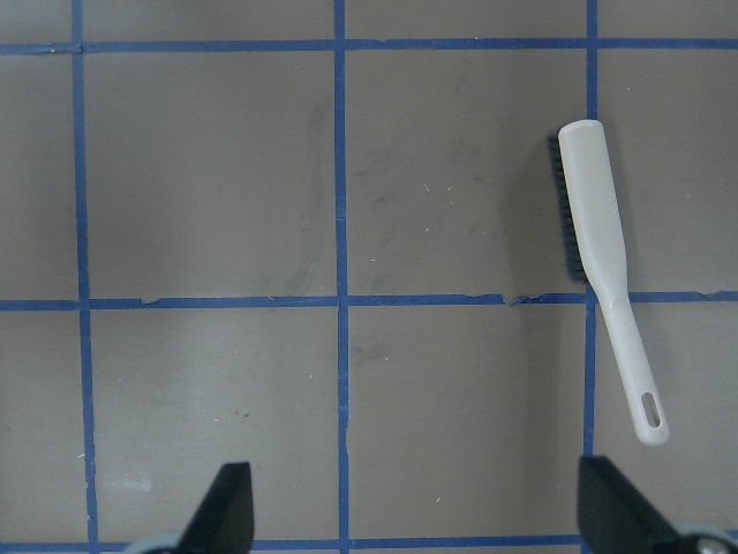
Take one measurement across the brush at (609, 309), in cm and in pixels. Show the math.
Actual size ≈ 26.5 cm
Opposite edges: (569, 125), (637, 435)
Size in the image = √((637 − 569)² + (435 − 125)²) = 317 px
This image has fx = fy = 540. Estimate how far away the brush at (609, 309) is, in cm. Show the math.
Depth = focal length × actual size ÷ size in the image = 540 × 26.5 ÷ 317 = 45.1 cm
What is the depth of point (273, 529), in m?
0.520
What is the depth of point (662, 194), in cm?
50.4
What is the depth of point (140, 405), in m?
0.511
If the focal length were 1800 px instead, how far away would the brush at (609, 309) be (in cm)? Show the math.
Depth = focal length × actual size ÷ size in the image = 1800 × 26.5 ÷ 317 = 150.5 cm
